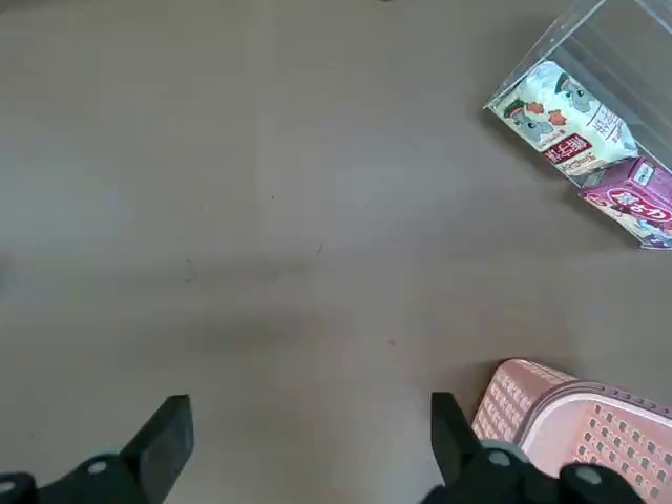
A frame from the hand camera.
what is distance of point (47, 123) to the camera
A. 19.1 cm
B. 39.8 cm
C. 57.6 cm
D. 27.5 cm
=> C
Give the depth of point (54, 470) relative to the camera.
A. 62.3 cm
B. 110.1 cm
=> A
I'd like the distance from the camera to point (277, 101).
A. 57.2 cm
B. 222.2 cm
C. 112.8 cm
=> A
